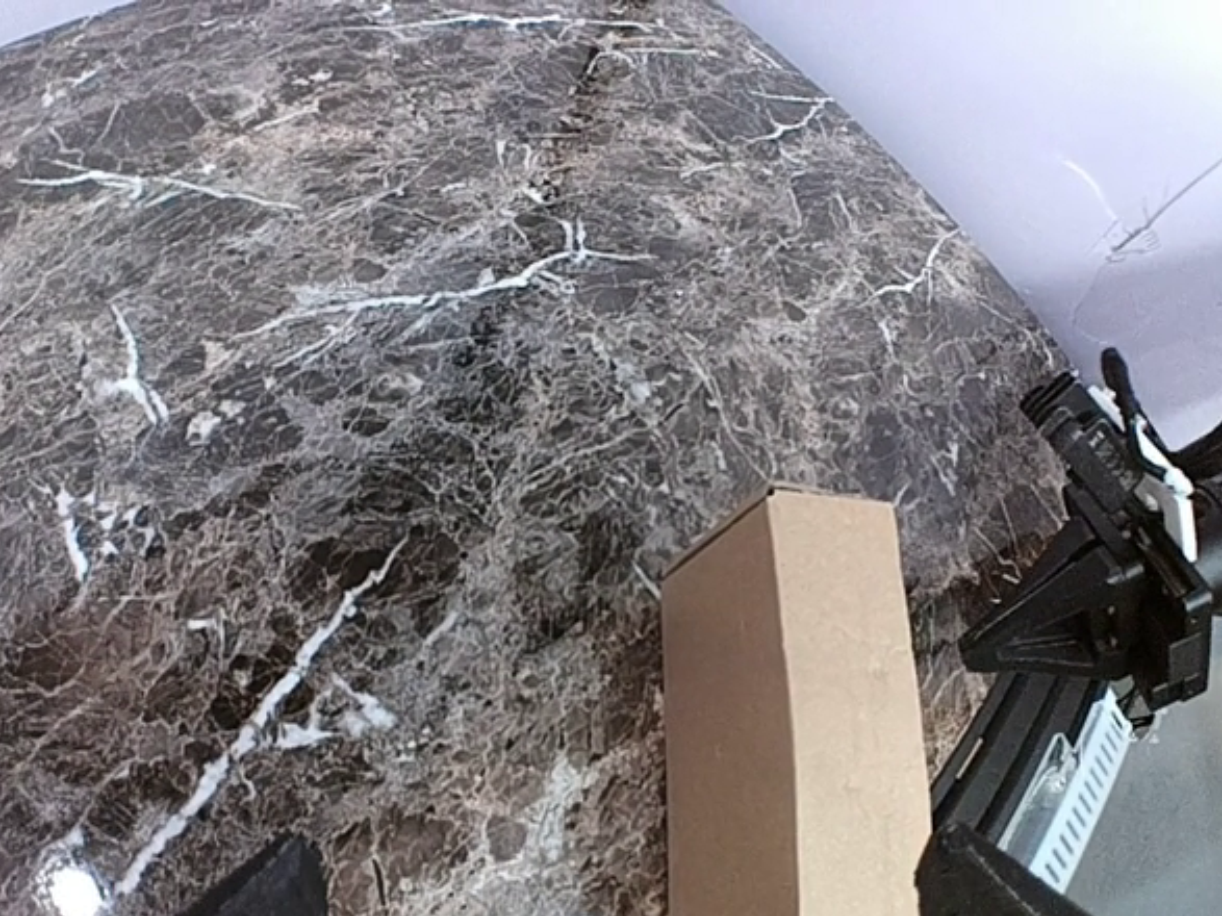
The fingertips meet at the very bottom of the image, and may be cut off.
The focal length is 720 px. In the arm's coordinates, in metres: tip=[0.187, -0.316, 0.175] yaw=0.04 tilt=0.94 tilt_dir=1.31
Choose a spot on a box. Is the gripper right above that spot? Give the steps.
Box: at (792, 696)
Where the gripper would land: (453, 850)
Error right in the image ≈ 0.083 m
Error up in the image ≈ 0.047 m
Image right, in the arm's axes = (cos(yaw), sin(yaw)) = (cos(0.04), sin(0.04)) = (0.999, 0.040)
Image up, in the arm's axes = (-sin(yaw), cos(yaw)) = (-0.040, 0.999)
Move = error right × image right + error up × image up = 0.083 × (0.999, 0.040) + 0.047 × (-0.040, 0.999) = (0.081, 0.050) m
Goal = tip + move = (0.187, -0.316) + (0.081, 0.050) = (0.268, -0.266) m
Distance to move = √(0.081² + 0.050²) = 0.095 m
Lined up (within 0.02 m)? 0.095 ≥ 0.02, so no
